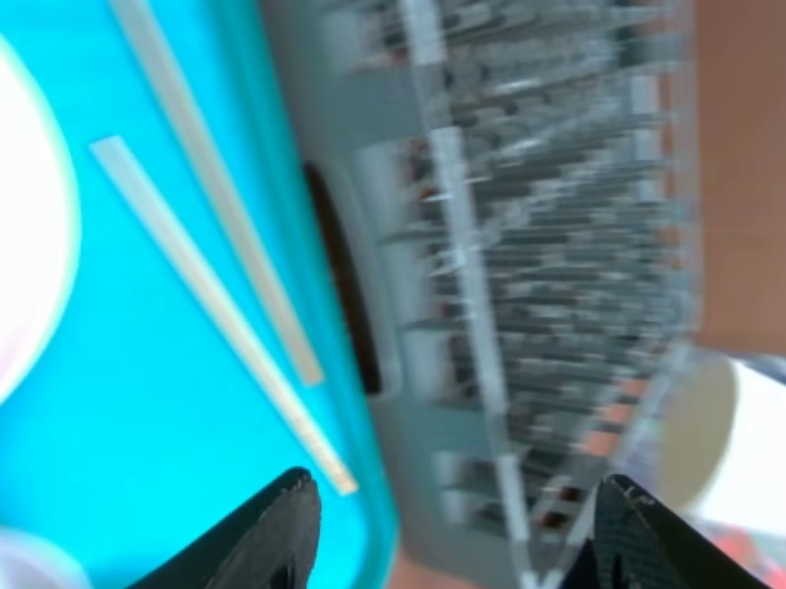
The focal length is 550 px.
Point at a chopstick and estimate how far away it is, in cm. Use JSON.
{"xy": [133, 184], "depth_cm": 23.7}
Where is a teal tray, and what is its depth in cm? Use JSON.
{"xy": [133, 438], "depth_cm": 24.0}
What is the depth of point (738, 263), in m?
0.905
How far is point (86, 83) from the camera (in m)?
0.221
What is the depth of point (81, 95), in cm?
21.9
